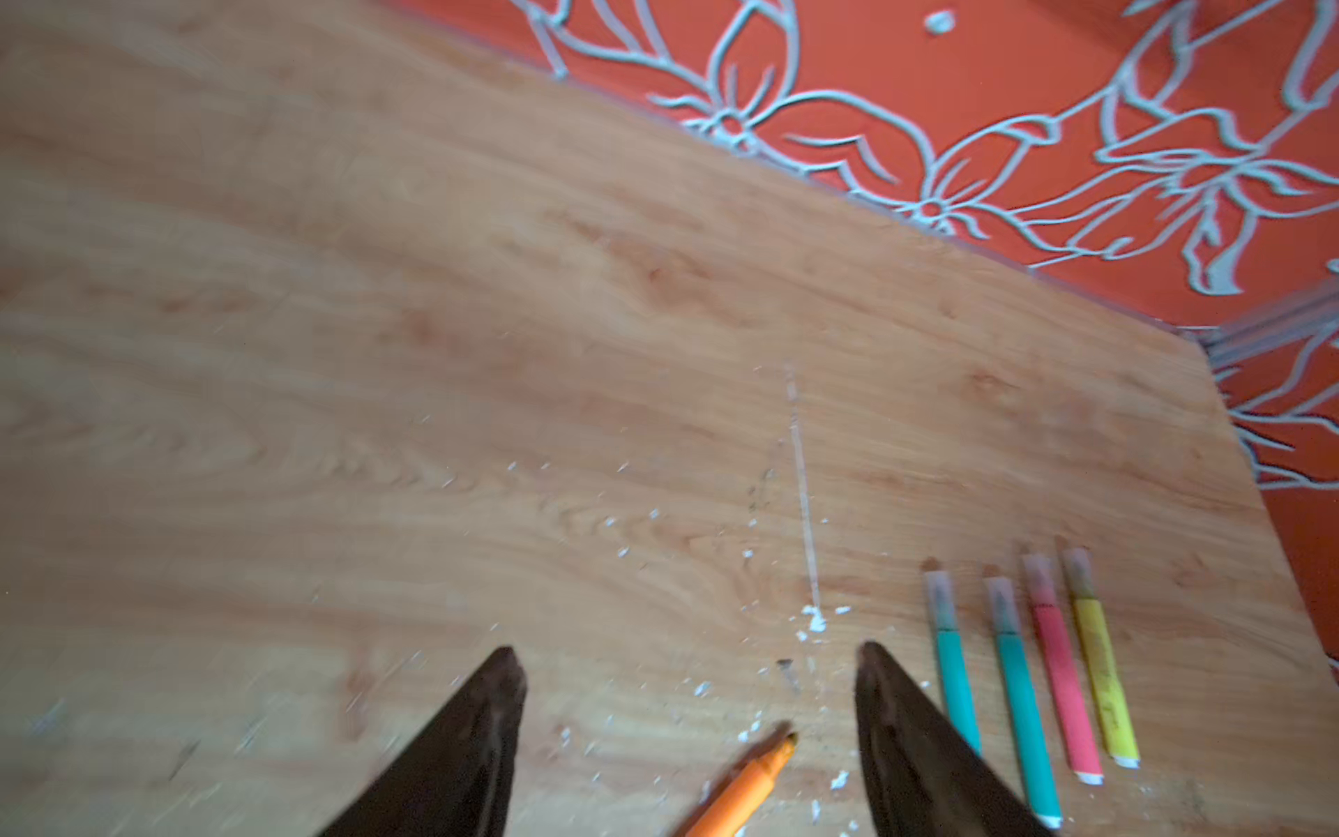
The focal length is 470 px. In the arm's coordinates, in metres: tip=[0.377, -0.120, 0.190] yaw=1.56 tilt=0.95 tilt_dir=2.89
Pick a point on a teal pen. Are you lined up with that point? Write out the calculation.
Teal pen: at (1029, 736)
Going straight down, the gripper lands at: (567, 656)
Offset right in the image ≈ 0.292 m
Offset up in the image ≈ -0.046 m
Image right, in the arm's axes = (cos(yaw), sin(yaw)) = (cos(1.56), sin(1.56)) = (0.011, 1.000)
Image up, in the arm's axes = (-sin(yaw), cos(yaw)) = (-1.000, 0.011)
Move = offset right * image right + offset up * image up = 0.292 * (0.011, 1.000) + (-0.046) * (-1.000, 0.011) = (0.049, 0.291) m
Goal = tip + move = (0.377, -0.120) + (0.049, 0.291) = (0.426, 0.171) m
Distance to move = sqrt(0.049^2 + 0.291^2) = 0.295 m
Lined up (within 0.02 m)? 0.295 >= 0.02, so no
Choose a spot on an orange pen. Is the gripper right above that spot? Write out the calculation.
Orange pen: at (746, 792)
Going straight down, the gripper lands at: (567, 656)
Offset right in the image ≈ 0.093 m
Offset up in the image ≈ -0.058 m
Image right, in the arm's axes = (cos(yaw), sin(yaw)) = (cos(1.56), sin(1.56)) = (0.011, 1.000)
Image up, in the arm's axes = (-sin(yaw), cos(yaw)) = (-1.000, 0.011)
Move = offset right * image right + offset up * image up = 0.093 * (0.011, 1.000) + (-0.058) * (-1.000, 0.011) = (0.059, 0.092) m
Goal = tip + move = (0.377, -0.120) + (0.059, 0.092) = (0.436, -0.028) m
Distance to move = sqrt(0.059^2 + 0.092^2) = 0.109 m
Lined up (within 0.02 m)? 0.109 >= 0.02, so no
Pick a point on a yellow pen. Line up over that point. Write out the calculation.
Yellow pen: at (1113, 713)
Going straight down, the gripper lands at: (567, 656)
Offset right in the image ≈ 0.374 m
Offset up in the image ≈ -0.038 m
Image right, in the arm's axes = (cos(yaw), sin(yaw)) = (cos(1.56), sin(1.56)) = (0.011, 1.000)
Image up, in the arm's axes = (-sin(yaw), cos(yaw)) = (-1.000, 0.011)
Move = offset right * image right + offset up * image up = 0.374 * (0.011, 1.000) + (-0.038) * (-1.000, 0.011) = (0.042, 0.374) m
Goal = tip + move = (0.377, -0.120) + (0.042, 0.374) = (0.419, 0.254) m
Distance to move = sqrt(0.042^2 + 0.374^2) = 0.376 m
Already lined up (within 0.02 m)? 0.376 >= 0.02, so no
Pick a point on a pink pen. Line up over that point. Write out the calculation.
Pink pen: at (1081, 745)
Going straight down, the gripper lands at: (567, 656)
Offset right in the image ≈ 0.334 m
Offset up in the image ≈ -0.053 m
Image right, in the arm's axes = (cos(yaw), sin(yaw)) = (cos(1.56), sin(1.56)) = (0.011, 1.000)
Image up, in the arm's axes = (-sin(yaw), cos(yaw)) = (-1.000, 0.011)
Move = offset right * image right + offset up * image up = 0.334 * (0.011, 1.000) + (-0.053) * (-1.000, 0.011) = (0.057, 0.333) m
Goal = tip + move = (0.377, -0.120) + (0.057, 0.333) = (0.434, 0.213) m
Distance to move = sqrt(0.057^2 + 0.333^2) = 0.338 m
Already lined up (within 0.02 m)? 0.338 >= 0.02, so no
